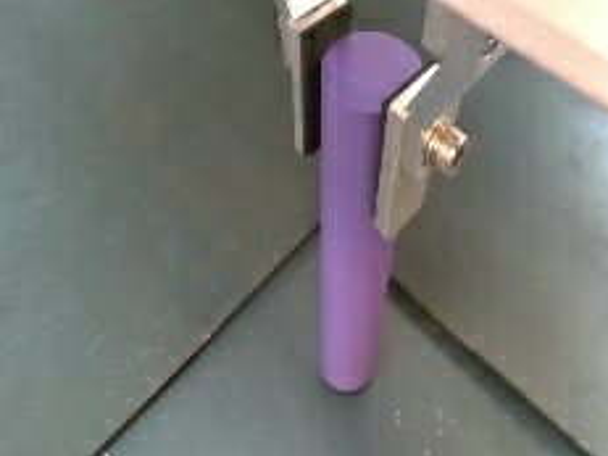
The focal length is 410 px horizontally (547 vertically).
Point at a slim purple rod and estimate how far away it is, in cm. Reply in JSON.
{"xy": [361, 72], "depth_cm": 13.5}
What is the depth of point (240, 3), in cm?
27.0
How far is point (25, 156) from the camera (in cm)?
21.0
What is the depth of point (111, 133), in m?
0.231
